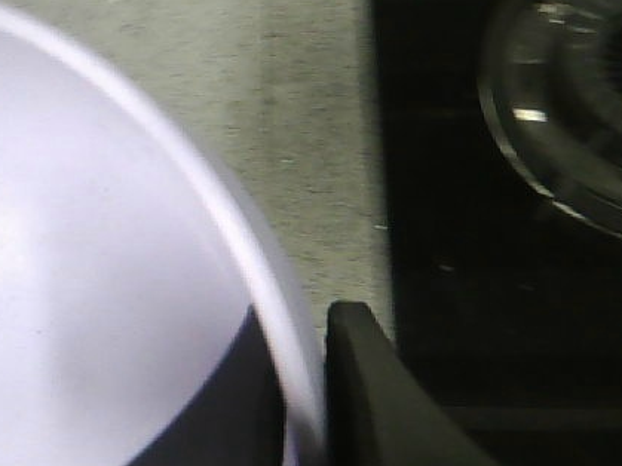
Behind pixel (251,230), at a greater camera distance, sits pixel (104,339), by 6.5 cm.
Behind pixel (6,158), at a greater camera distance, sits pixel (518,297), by 19.4 cm.
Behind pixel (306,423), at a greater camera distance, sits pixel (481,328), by 24.7 cm.
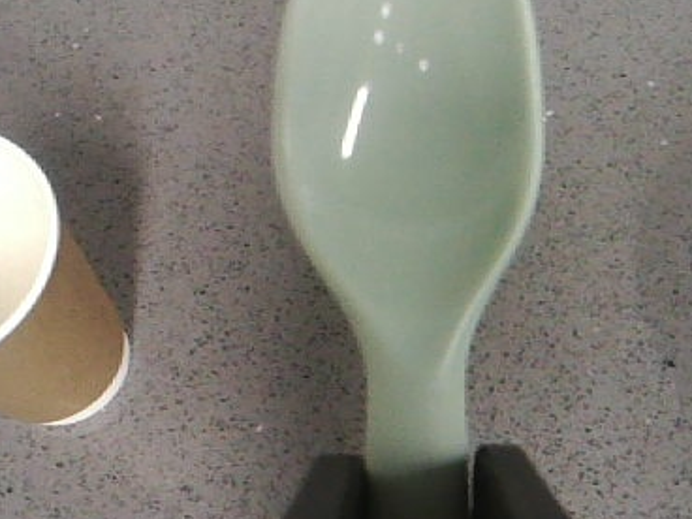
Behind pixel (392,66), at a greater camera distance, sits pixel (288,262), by 30.5 cm.
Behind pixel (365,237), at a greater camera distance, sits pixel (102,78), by 35.7 cm.
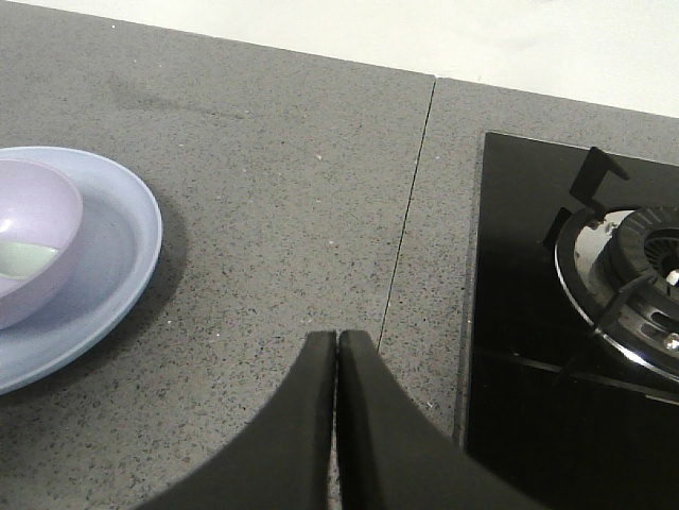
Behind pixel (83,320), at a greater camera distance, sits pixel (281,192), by 11.6 cm.
